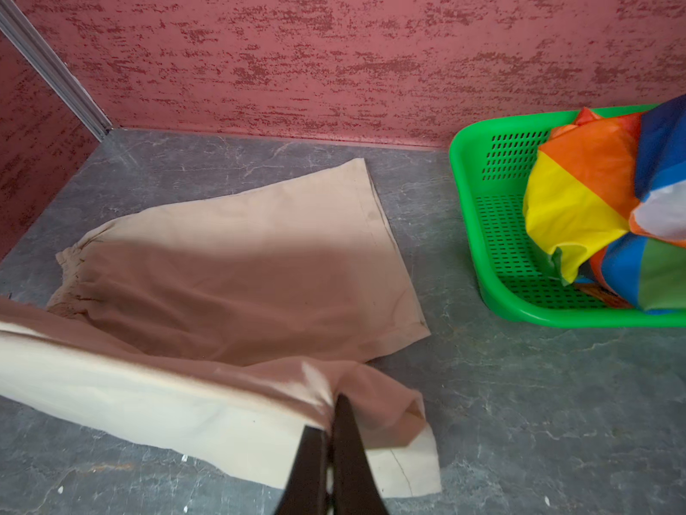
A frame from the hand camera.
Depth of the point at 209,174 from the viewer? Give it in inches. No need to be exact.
Estimated at 21 in.

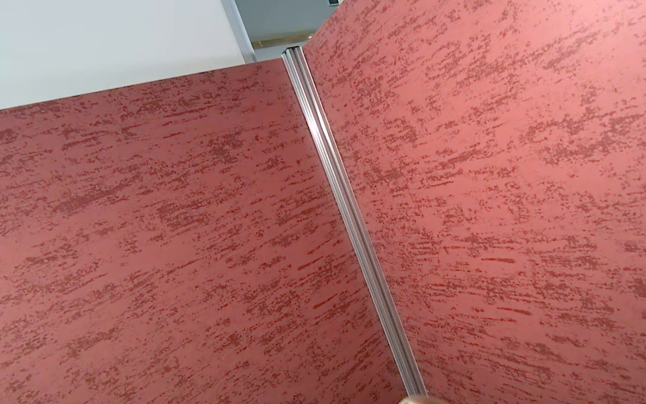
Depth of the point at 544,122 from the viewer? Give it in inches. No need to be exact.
Estimated at 17 in.

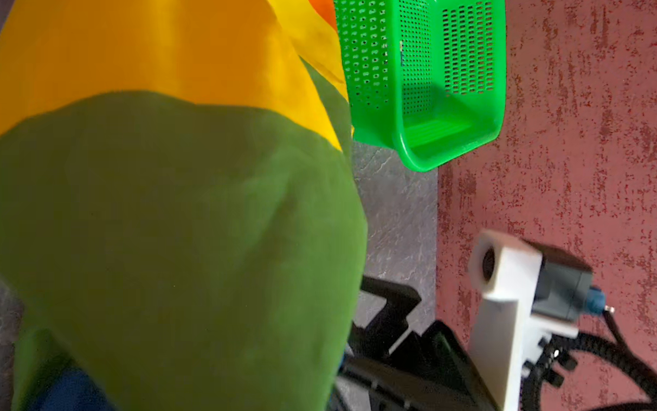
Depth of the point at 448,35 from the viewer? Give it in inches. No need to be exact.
Estimated at 25 in.

